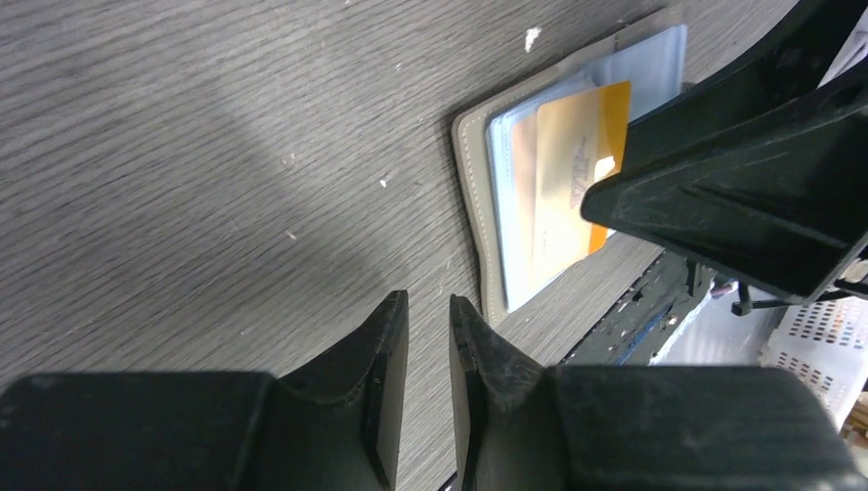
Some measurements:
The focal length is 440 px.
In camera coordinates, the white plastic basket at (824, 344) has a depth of 62 cm.
